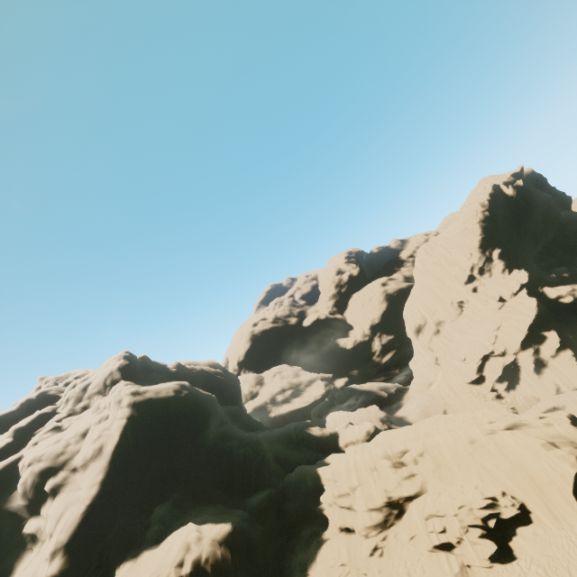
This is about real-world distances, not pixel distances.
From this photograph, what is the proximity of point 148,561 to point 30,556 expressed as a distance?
1215cm

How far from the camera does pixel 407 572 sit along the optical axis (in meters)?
17.3

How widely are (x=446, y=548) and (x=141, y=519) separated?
85.7 feet

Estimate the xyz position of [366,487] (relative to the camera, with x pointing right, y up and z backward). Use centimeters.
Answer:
(656, -1671, -2425)

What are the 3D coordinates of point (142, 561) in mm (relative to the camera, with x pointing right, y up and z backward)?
(-11190, -20959, -22172)

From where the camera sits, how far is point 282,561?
2511 cm

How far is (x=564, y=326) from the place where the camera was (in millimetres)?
46906

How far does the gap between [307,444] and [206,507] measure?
22.3m

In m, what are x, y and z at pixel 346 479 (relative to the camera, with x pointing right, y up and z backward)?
(5.24, -17.18, -26.00)

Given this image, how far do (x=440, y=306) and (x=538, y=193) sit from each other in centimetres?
3077

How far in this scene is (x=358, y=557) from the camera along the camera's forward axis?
1992 cm

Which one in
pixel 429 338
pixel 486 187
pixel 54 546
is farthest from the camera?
pixel 429 338

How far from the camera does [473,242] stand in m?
59.4

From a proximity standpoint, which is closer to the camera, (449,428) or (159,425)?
(449,428)

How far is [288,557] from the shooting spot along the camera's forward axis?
989 inches

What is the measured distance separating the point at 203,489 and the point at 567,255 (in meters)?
75.8

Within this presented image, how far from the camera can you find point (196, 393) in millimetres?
41438

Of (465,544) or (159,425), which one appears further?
(159,425)

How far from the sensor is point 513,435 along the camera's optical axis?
840 inches

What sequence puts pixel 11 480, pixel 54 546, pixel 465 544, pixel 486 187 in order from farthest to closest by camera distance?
pixel 486 187
pixel 11 480
pixel 54 546
pixel 465 544

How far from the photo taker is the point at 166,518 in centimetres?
2664

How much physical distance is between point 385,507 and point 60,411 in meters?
47.0

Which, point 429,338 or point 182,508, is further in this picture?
point 429,338
